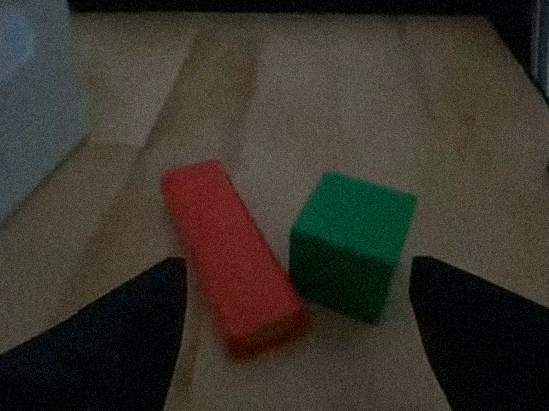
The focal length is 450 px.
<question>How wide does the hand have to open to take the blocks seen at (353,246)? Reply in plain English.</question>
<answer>Looks like 30 millimeters.</answer>
